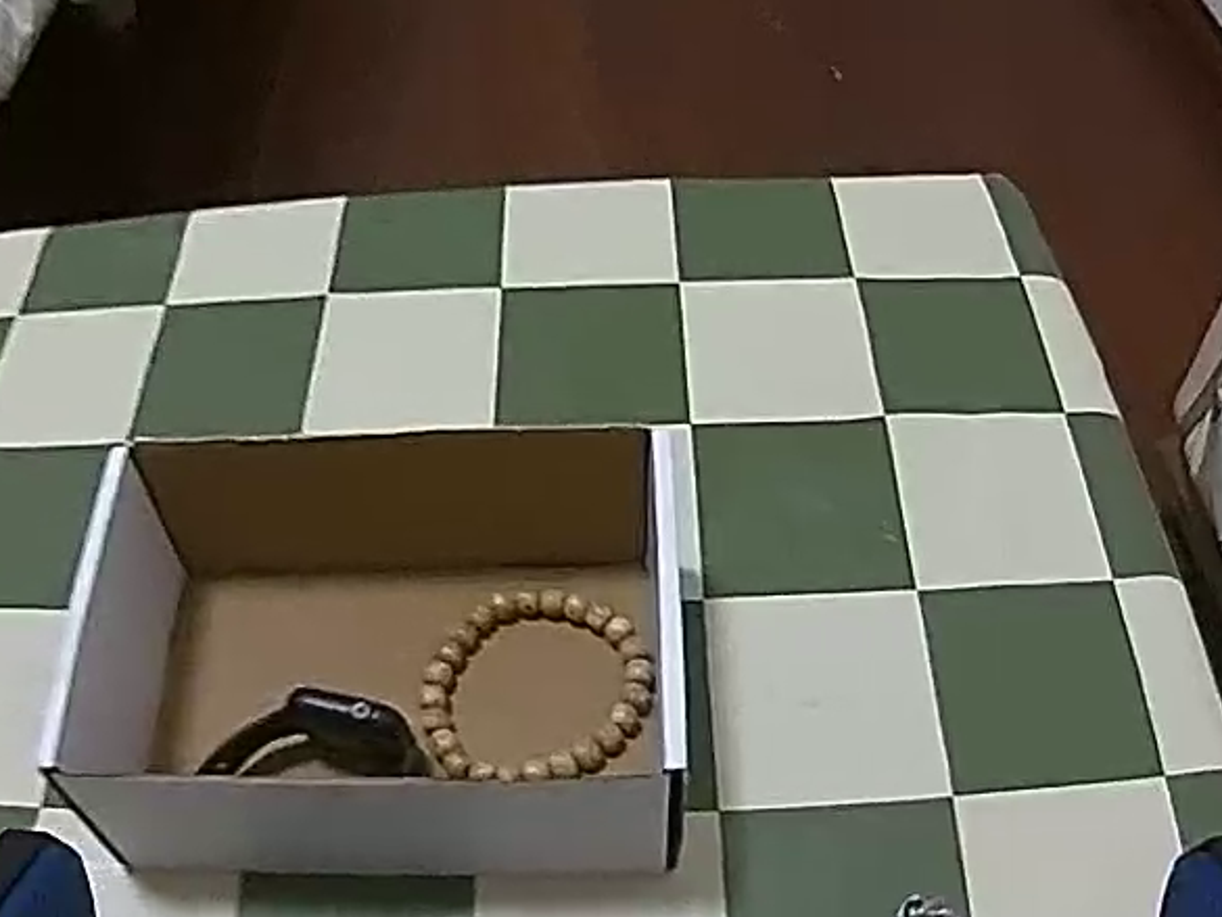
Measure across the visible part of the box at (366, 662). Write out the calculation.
Actual size ≈ 13.8 cm
Edge pixels: (366, 437), (366, 874)
Size in pixels = 874 - 437 = 437 px
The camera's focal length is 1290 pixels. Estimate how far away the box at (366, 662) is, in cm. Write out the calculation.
Depth = focal length * actual size / size in pixels = 1290 * 13.8 / 437 = 40.7 cm
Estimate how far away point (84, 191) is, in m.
1.311
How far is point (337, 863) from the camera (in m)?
0.377
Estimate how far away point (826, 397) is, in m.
0.507
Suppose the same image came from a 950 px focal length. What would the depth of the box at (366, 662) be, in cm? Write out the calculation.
Depth = focal length * actual size / size in pixels = 950 * 13.8 / 437 = 30.0 cm
